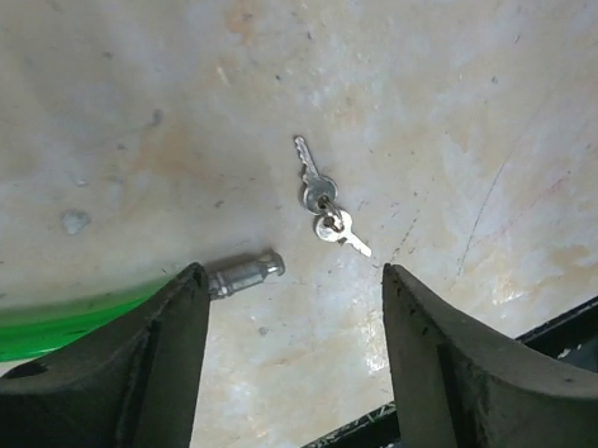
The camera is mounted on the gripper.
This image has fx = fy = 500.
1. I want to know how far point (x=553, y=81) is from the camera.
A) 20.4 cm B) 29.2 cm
A
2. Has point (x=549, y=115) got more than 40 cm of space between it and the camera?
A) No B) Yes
A
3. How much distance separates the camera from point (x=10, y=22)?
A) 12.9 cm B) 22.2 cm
A
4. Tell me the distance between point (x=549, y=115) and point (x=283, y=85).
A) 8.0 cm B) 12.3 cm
B
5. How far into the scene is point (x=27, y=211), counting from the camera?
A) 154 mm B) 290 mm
A
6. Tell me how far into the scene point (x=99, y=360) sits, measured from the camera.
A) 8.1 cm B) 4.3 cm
A
